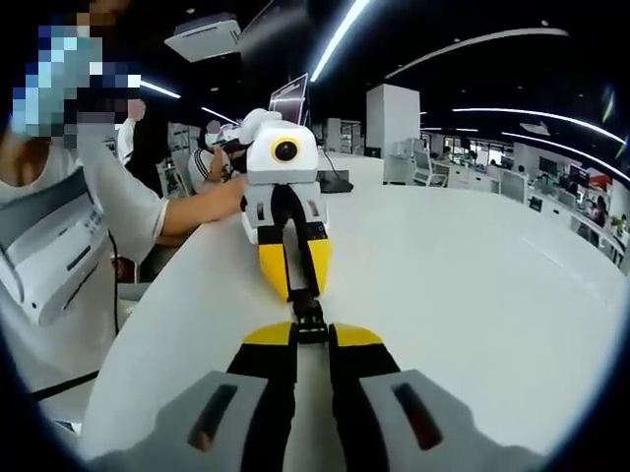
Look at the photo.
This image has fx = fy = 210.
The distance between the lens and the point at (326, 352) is 4.7in.
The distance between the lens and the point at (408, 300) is 6.4in.
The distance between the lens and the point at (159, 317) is 5.3in.
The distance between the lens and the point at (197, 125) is 189.1in.
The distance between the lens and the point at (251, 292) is 7.0in.
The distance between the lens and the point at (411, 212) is 15.2in.
